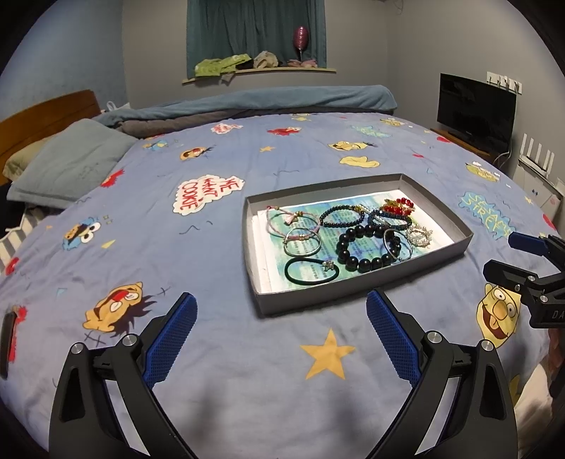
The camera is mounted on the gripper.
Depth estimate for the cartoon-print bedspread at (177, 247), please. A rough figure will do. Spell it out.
Thirty centimetres
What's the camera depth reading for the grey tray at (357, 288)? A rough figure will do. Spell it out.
Twenty-one centimetres
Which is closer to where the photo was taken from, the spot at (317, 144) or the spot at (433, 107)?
The spot at (317, 144)
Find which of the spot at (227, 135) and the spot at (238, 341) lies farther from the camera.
The spot at (227, 135)
